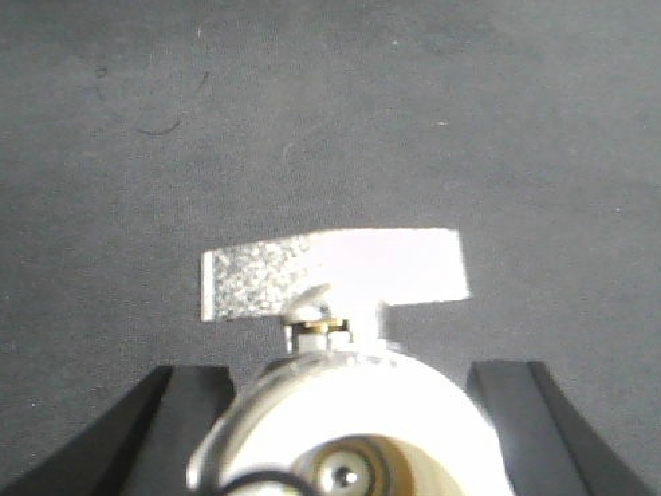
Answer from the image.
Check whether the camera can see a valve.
yep

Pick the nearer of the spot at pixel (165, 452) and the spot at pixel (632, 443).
the spot at pixel (165, 452)

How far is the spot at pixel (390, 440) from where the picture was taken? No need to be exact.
approx. 10 centimetres

